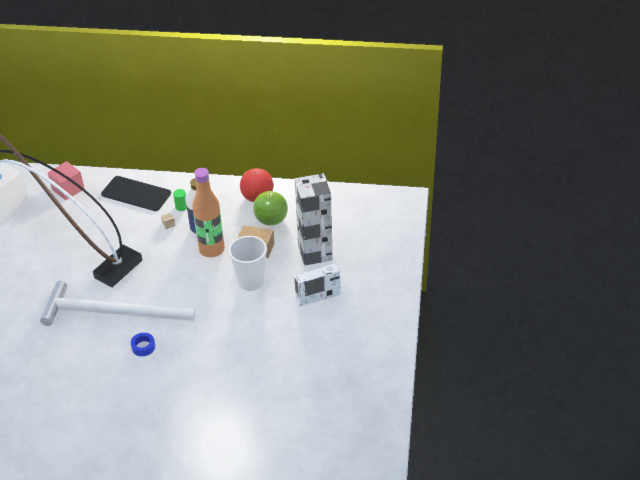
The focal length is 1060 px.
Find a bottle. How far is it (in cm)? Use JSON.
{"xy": [207, 217], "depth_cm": 232.8}
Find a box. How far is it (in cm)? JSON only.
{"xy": [317, 285], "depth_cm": 227.5}
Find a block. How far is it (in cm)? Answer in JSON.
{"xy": [65, 183], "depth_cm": 253.7}
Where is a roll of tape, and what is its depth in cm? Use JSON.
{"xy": [142, 338], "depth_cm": 223.5}
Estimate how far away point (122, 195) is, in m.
2.562
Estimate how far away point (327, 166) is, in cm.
297.2
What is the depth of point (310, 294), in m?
2.286
